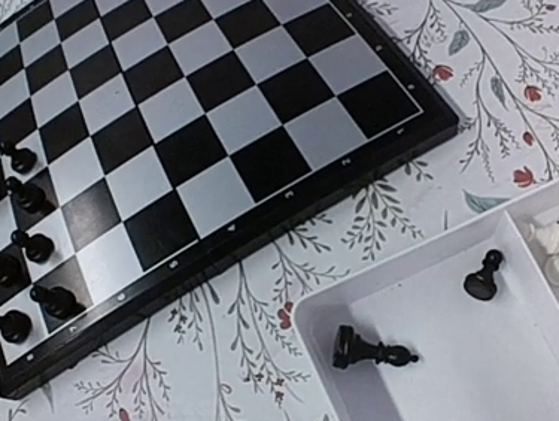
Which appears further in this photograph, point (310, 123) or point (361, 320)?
point (310, 123)

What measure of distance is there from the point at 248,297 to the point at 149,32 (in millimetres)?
181

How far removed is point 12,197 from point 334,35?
21.1 centimetres

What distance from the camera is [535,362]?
202mm

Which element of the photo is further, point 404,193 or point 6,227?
point 6,227

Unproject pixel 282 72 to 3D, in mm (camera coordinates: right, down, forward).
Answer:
(0, -75, 272)

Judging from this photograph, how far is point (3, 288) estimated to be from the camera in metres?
0.258

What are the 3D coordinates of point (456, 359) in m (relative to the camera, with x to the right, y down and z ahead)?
(0.079, 0.066, 0.211)

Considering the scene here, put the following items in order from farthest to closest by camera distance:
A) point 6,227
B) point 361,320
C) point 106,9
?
1. point 106,9
2. point 6,227
3. point 361,320

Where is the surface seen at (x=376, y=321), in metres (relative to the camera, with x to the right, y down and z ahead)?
(0.044, 0.051, 0.225)

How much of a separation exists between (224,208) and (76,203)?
0.088 metres

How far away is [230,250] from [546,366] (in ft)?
0.517

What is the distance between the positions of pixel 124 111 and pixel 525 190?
0.738ft

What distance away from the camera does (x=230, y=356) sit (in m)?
0.235

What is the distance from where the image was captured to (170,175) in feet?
0.856

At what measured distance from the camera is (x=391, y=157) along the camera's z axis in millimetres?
242

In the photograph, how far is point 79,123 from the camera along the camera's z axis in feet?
0.949

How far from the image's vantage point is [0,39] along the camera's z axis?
0.346 meters

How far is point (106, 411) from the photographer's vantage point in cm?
23.7

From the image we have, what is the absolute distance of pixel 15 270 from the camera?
0.258 metres

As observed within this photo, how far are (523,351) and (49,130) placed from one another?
29.1 cm

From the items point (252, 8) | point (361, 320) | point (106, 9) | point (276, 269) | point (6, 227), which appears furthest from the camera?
point (106, 9)

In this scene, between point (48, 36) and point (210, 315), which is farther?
point (48, 36)
